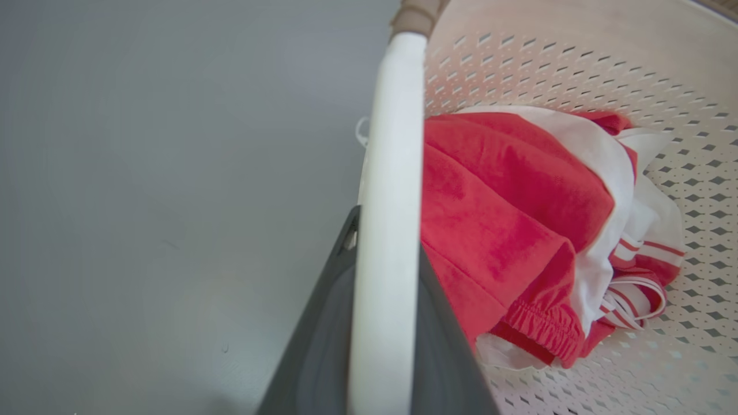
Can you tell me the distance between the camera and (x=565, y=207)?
0.158 meters

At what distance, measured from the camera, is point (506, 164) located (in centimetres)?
15.9

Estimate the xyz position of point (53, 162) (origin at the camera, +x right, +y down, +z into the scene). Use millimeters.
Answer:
(-288, -33, 243)

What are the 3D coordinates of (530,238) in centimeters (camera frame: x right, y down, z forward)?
(8.5, 2.1, 14.5)

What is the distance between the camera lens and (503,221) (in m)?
0.146

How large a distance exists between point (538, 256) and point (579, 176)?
0.053 meters

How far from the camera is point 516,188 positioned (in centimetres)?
16.2

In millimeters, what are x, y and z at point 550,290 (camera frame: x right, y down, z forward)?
(103, 52, 156)

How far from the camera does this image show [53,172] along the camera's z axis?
0.796 ft

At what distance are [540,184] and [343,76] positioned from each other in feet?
0.683

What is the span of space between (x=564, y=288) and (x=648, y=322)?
4.73 inches

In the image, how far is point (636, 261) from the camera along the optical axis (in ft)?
0.657

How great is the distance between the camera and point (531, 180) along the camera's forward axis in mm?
159

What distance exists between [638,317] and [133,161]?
431 mm

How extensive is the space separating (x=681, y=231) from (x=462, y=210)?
7.17 inches

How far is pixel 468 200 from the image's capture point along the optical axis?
0.142 metres

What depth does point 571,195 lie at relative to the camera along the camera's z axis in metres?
0.155

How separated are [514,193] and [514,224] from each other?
0.025m
